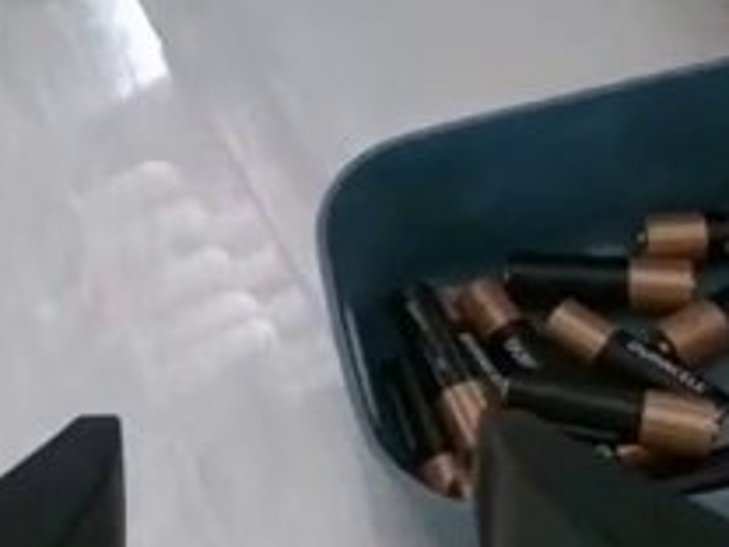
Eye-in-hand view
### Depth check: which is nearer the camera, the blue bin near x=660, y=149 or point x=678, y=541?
point x=678, y=541

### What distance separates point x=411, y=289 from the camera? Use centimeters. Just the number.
31.5

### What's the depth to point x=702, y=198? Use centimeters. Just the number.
32.9

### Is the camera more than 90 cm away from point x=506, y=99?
No

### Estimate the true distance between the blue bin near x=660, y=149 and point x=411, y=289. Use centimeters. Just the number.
7.6

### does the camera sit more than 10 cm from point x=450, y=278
Yes

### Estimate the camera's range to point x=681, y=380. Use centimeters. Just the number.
30.3

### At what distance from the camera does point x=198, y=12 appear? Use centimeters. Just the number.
41.8

